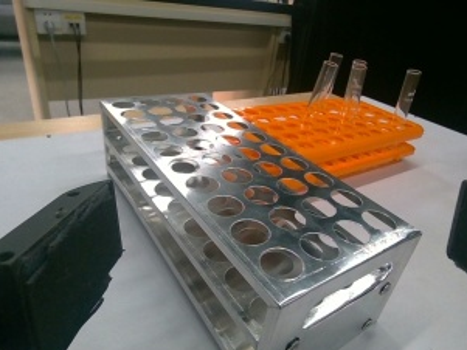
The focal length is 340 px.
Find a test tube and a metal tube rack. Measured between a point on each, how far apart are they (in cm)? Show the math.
Test tube: pixel (359, 65), depth ≈ 35.0 cm
Metal tube rack: pixel (286, 251), depth ≈ 15.0 cm
Offset across the image ≈ 18.3 cm
Depth offset = 35.0 - 15.0 = 20.0 cm
Straight-line distance = √(offset across the image² + depth offset²) = √(18.3² + 20.0²) = 27.1 cm
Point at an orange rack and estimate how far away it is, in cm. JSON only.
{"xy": [349, 146], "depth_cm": 34.4}
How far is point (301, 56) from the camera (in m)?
1.530
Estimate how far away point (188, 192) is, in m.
0.180
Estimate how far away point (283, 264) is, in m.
0.143
